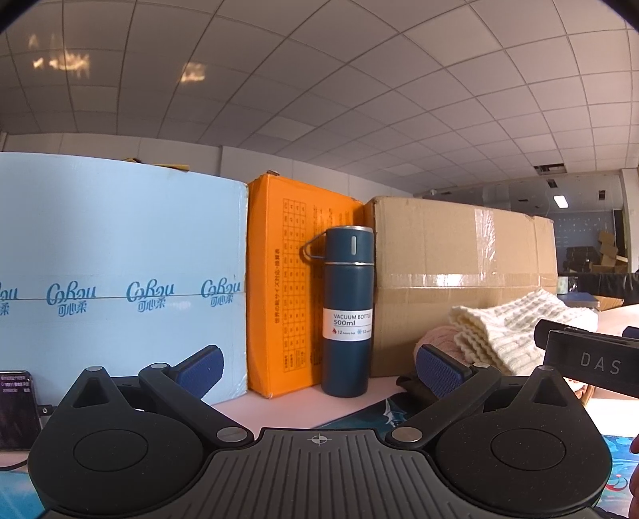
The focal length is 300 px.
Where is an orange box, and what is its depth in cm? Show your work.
Pixel: (288, 288)
Edges: (301, 389), (306, 183)
Span in pixels = √((306 − 301)² + (389 − 183)²) = 206 px
Physical span ≈ 27.4 cm
Depth = focal length × physical span / span in pixels = 300 × 27.4 / 206 = 39.9 cm
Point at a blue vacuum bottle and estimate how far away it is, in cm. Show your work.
Pixel: (348, 311)
Edges: (347, 397), (348, 226)
Span in pixels = √((348 − 347)² + (397 − 226)²) = 171 px
Physical span ≈ 21.2 cm
Depth = focal length × physical span / span in pixels = 300 × 21.2 / 171 = 37.2 cm
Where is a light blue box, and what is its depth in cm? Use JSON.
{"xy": [120, 272], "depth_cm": 23.6}
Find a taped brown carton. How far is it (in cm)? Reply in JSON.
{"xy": [459, 280], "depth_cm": 43.1}
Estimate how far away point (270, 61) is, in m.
1.960
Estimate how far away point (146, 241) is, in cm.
25.6
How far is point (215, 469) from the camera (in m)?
0.047
